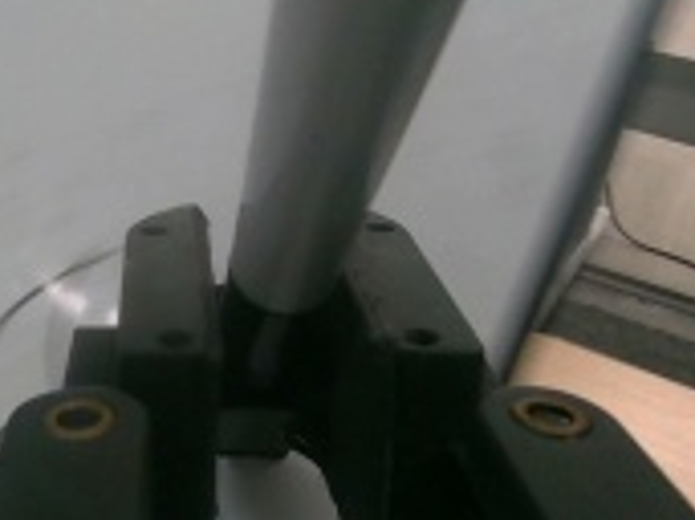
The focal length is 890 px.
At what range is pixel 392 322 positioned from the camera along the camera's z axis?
3.15 inches

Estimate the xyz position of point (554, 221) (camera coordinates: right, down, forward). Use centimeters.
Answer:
(2.6, -0.5, 12.3)

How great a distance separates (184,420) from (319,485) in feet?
0.083

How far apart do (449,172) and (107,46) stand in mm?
62

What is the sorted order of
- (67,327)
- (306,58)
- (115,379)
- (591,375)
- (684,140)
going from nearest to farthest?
1. (306,58)
2. (115,379)
3. (67,327)
4. (591,375)
5. (684,140)

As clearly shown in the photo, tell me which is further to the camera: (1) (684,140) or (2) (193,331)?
(1) (684,140)

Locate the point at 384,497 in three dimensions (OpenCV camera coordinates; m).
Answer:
(0.003, 0.020, 0.078)

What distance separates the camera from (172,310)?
3.20 inches

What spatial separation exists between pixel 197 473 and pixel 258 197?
0.024 metres

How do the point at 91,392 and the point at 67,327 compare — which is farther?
the point at 67,327

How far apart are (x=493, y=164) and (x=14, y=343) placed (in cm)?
7.4

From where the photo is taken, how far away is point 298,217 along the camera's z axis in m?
0.074

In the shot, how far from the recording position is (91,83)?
0.143 m

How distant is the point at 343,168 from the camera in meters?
0.068

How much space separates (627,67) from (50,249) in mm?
88

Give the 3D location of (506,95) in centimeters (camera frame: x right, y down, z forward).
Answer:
(2.2, -2.3, 13.0)

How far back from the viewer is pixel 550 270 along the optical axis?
0.401 feet

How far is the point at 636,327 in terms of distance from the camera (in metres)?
1.701

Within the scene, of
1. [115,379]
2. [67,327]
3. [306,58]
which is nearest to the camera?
[306,58]

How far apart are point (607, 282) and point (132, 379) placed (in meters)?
1.784

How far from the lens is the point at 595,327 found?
1.689 meters

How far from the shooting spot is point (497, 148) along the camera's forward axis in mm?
127

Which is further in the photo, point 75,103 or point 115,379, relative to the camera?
point 75,103
